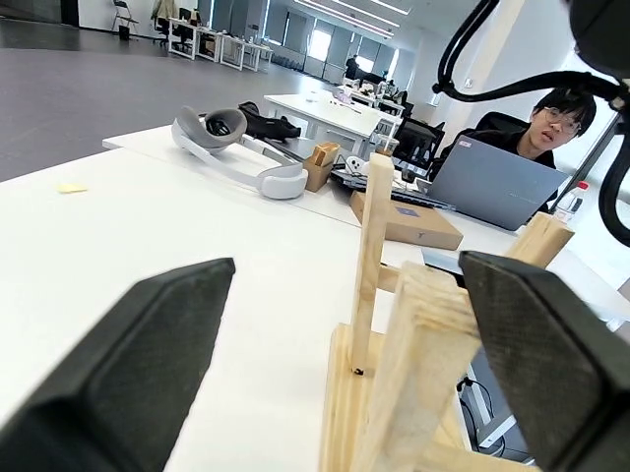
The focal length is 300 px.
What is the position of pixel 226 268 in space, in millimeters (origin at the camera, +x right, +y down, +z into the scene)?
(-34, 6, 96)

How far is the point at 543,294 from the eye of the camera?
63 millimetres

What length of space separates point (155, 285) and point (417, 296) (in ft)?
0.265

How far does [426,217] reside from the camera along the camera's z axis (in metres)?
0.755

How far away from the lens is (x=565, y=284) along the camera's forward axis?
0.067 meters

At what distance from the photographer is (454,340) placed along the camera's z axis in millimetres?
94

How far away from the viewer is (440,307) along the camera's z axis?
0.100m

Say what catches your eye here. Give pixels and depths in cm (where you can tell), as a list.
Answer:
- cardboard box (408,220)
- white headset (282,183): 62.5 cm
- laptop (491,187)

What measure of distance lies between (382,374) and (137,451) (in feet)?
0.317

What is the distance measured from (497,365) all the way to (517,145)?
1268 millimetres

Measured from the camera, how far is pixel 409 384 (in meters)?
0.113

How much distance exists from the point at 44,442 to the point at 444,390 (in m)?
0.110

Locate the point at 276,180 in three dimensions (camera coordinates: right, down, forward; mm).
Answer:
(-119, -148, 616)

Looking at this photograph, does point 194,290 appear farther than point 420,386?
No

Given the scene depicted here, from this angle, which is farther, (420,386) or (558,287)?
(420,386)

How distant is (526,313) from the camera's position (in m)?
0.065

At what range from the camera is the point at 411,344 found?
10.2 cm

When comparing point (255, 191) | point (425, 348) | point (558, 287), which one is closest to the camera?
point (558, 287)
